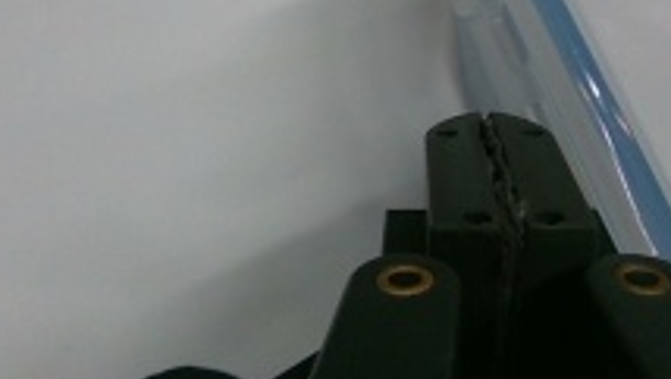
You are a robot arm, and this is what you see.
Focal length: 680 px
Q: Looking at this photo, is pixel (x=393, y=202) or pixel (x=544, y=330) farther from where the picture was taken? Answer in a sentence.
A: The more distant is pixel (x=393, y=202).
Q: Looking at this photo, is pixel (x=616, y=280) or pixel (x=67, y=233) farther from where the picture was taken? Answer in a sentence.
A: The more distant is pixel (x=67, y=233).
Q: How far into the scene is pixel (x=399, y=167), counting from the camera? Tell me briefly.
A: About 16.8 cm from the camera.
Q: I want to know how far pixel (x=471, y=76) is from the camera. Tell me briefly.
A: 18.0 cm from the camera.
Q: How far away from the viewer does pixel (x=183, y=139) sit? Answer in a sentence.
A: That's 17.4 cm.
Q: need distance pixel (x=544, y=330) to pixel (x=471, y=76)
Answer in a sentence.
A: My estimate is 10.9 cm.
